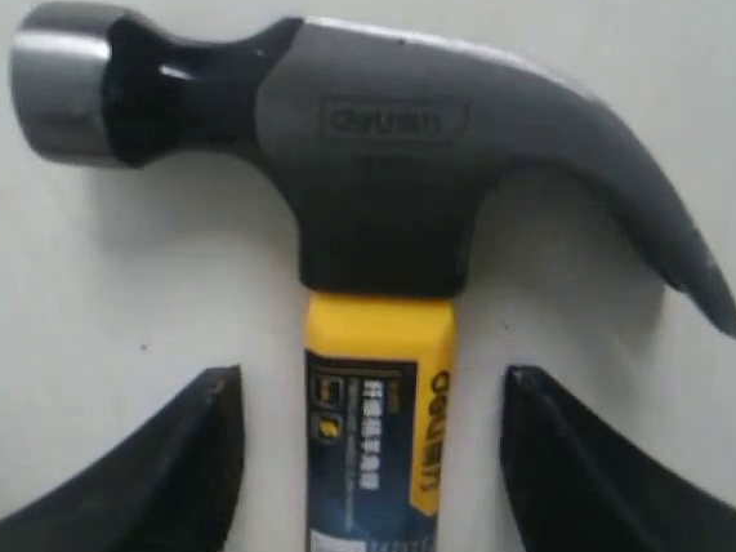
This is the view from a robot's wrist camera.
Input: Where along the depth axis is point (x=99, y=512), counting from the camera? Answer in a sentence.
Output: Point (x=99, y=512) sits about 7.2 centimeters away.
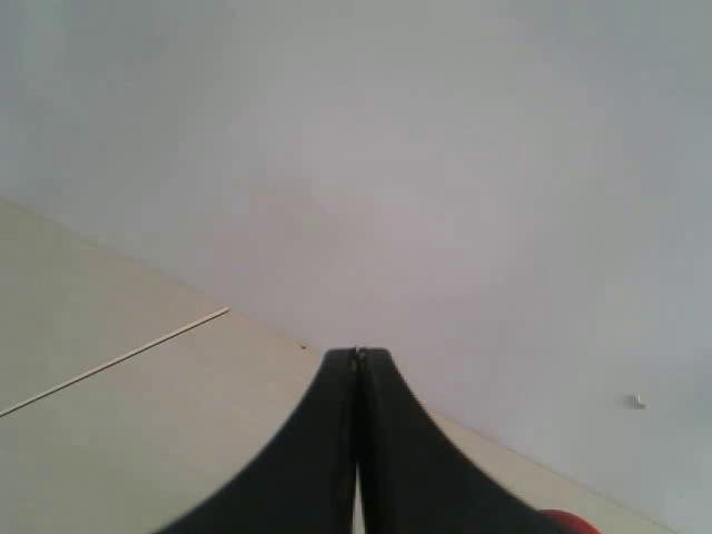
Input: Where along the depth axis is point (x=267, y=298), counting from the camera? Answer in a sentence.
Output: Point (x=267, y=298) sits about 78.1 centimeters away.
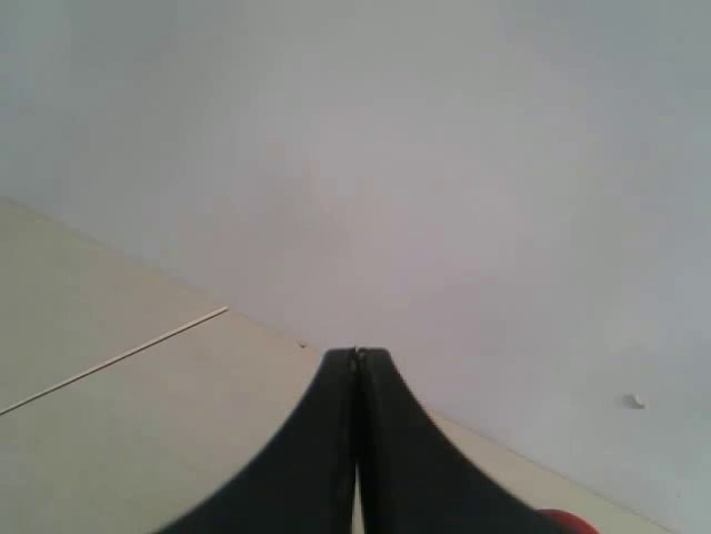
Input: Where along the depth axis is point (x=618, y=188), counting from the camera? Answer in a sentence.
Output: Point (x=618, y=188) sits about 58.3 centimeters away.
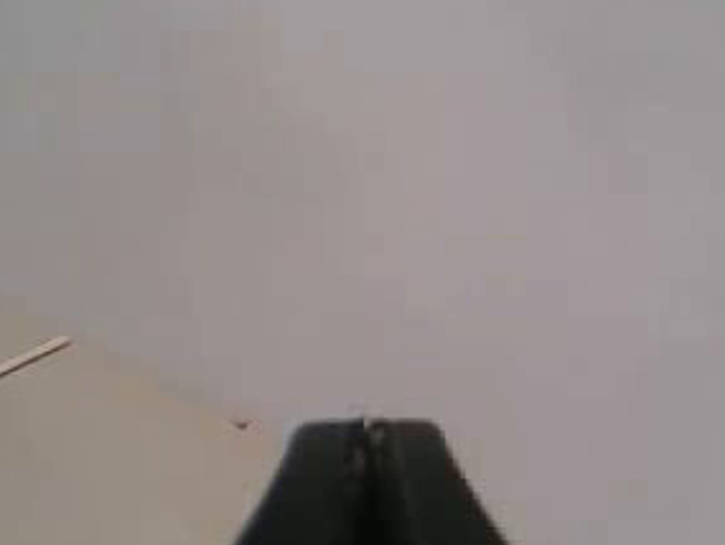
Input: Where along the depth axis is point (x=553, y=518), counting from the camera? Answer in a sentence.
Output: Point (x=553, y=518) sits about 73.4 centimeters away.
